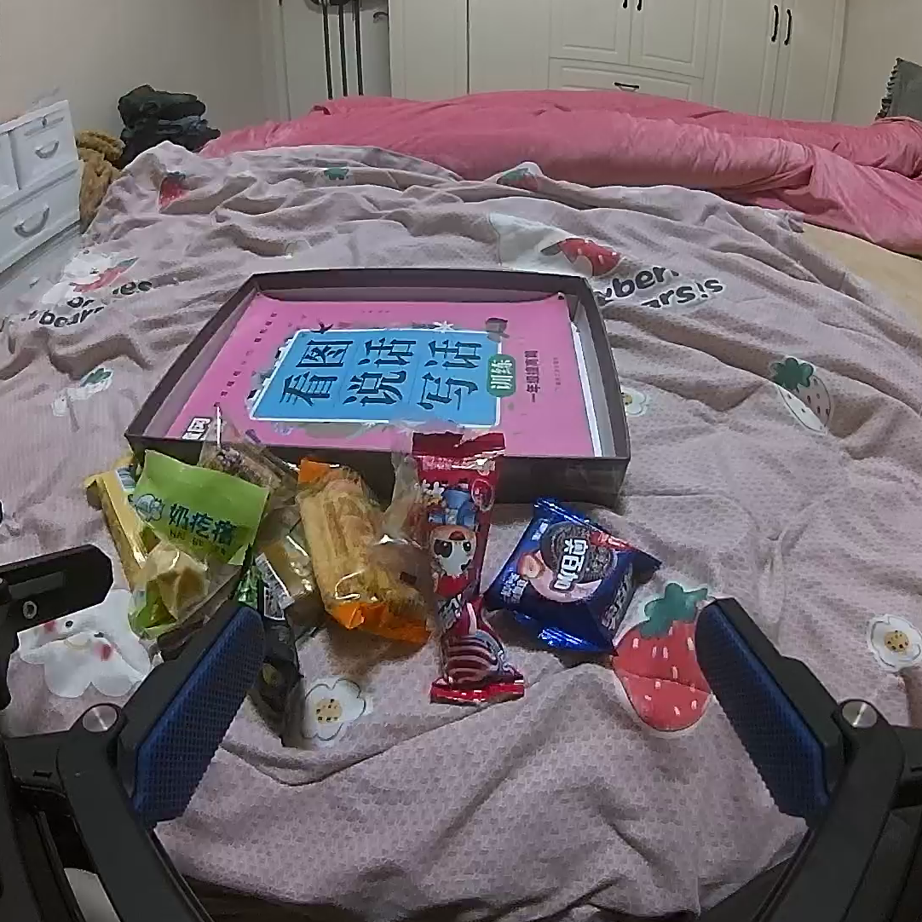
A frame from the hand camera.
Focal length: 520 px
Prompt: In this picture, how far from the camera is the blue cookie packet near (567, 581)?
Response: I'd estimate 220 mm.

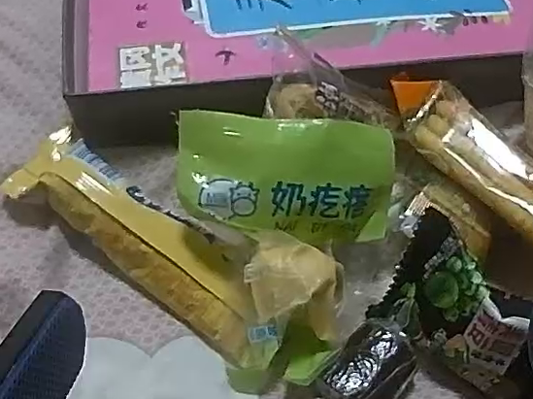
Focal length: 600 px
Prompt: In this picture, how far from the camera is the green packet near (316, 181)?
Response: I'd estimate 198 mm.

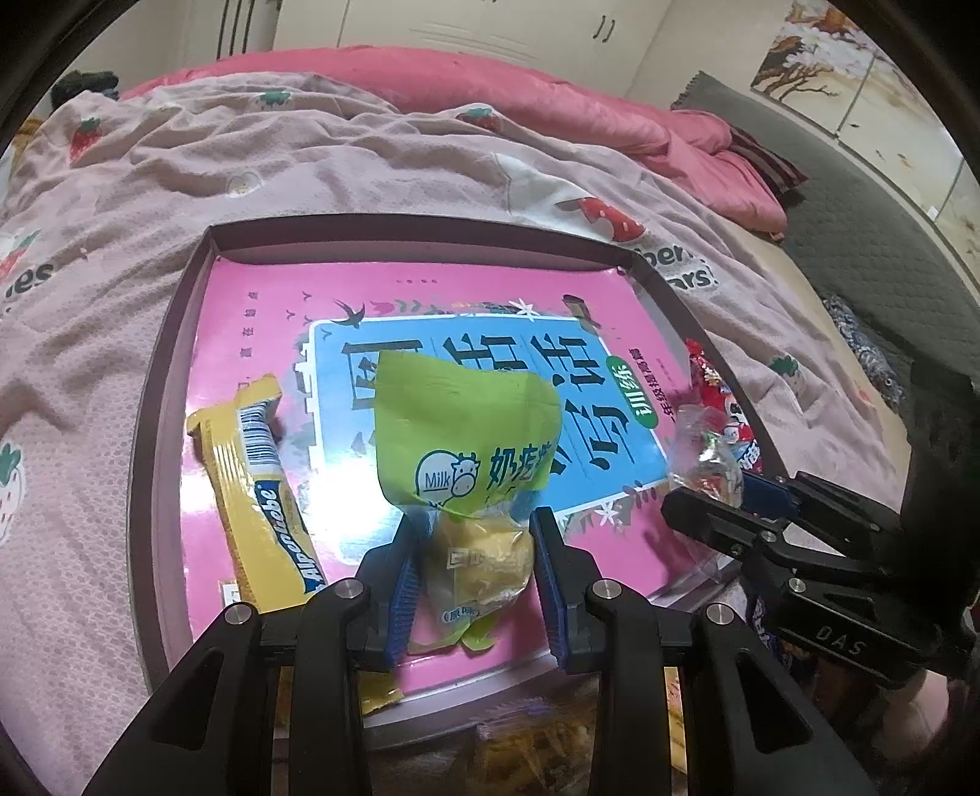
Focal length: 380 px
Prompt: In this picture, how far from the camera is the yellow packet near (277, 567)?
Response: I'd estimate 88 mm.

